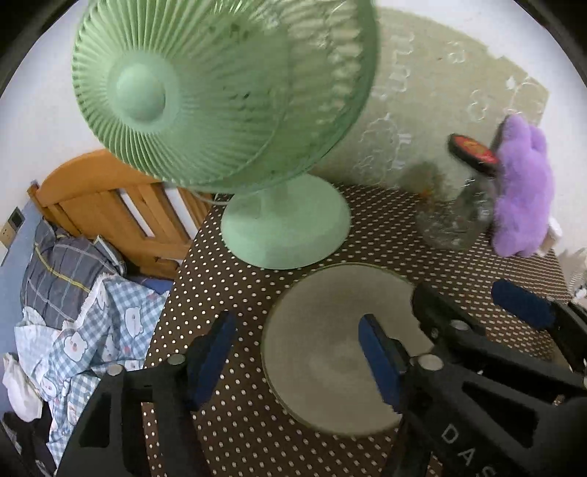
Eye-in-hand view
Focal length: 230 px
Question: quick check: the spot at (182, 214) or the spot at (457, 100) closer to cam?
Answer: The spot at (457, 100)

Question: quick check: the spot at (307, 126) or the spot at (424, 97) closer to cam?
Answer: The spot at (307, 126)

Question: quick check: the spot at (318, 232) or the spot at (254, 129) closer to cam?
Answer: The spot at (254, 129)

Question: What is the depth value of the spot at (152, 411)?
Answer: Approx. 15.5 centimeters

